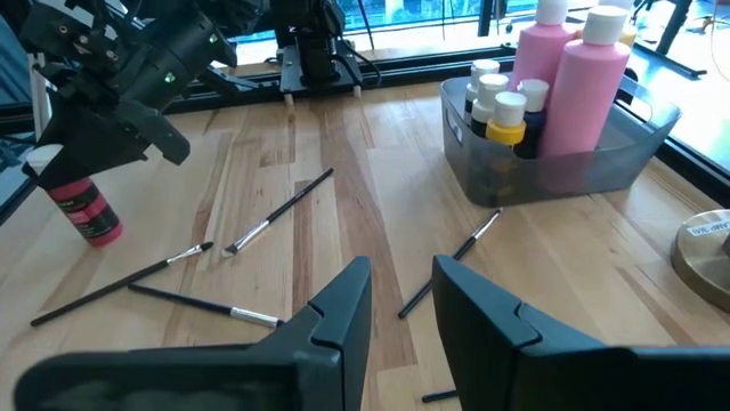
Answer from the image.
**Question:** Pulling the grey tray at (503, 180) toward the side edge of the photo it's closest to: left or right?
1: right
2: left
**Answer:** 1: right

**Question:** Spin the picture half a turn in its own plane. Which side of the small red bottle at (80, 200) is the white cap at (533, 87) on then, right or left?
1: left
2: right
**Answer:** 1: left

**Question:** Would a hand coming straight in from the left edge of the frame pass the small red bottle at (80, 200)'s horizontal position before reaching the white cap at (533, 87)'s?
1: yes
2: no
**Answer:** 1: yes

